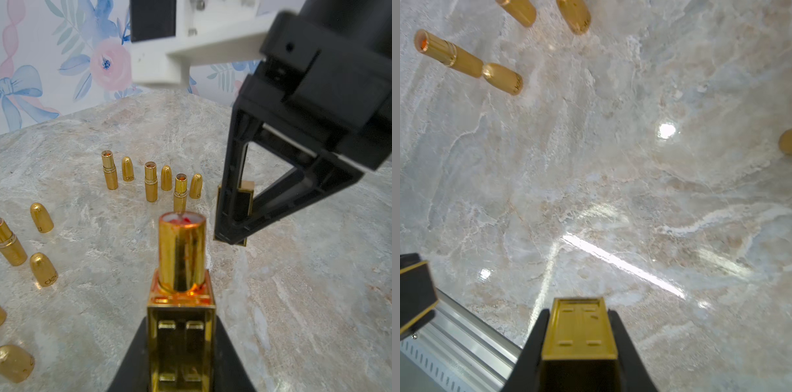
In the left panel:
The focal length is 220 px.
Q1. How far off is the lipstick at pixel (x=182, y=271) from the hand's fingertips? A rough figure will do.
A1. 4 centimetres

